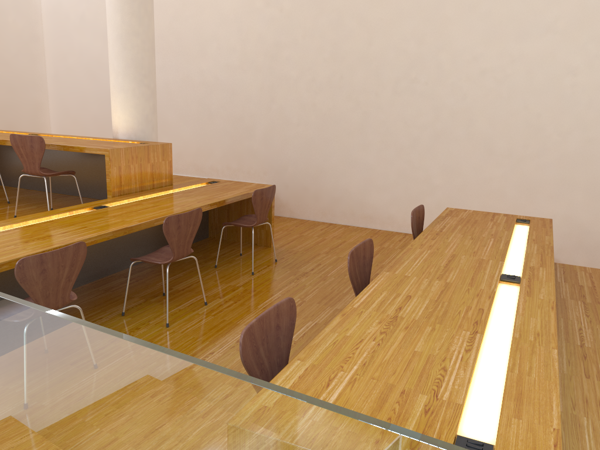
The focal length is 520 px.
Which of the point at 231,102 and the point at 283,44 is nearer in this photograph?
the point at 283,44

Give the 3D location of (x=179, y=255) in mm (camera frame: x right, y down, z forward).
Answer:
(-764, 191, 3296)

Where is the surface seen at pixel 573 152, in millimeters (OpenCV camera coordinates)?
(2588, -685, 4921)

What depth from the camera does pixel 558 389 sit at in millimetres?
1502

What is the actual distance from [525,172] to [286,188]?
8.71ft

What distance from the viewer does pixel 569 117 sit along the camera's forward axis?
192 inches

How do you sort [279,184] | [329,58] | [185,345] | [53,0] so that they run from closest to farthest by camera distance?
[185,345] < [329,58] < [279,184] < [53,0]

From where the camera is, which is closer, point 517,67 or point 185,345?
point 185,345

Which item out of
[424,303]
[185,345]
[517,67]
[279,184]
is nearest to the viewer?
[424,303]

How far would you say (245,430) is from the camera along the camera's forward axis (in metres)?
1.21

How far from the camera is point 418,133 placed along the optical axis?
5492 mm

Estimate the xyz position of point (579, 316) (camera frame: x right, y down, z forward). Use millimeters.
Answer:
(1528, 501, 2838)

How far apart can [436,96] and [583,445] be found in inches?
164

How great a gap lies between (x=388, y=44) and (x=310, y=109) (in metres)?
1.12

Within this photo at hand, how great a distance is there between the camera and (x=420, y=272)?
2.51 metres

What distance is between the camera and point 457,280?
2402mm

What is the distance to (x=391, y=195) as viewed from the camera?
5.75m

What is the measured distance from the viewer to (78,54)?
7.25 meters

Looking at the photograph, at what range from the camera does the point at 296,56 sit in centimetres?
590

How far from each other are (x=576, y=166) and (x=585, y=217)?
0.50 meters

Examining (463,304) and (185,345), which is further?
(185,345)

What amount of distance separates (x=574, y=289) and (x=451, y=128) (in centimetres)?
251

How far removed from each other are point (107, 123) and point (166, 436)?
6669 millimetres
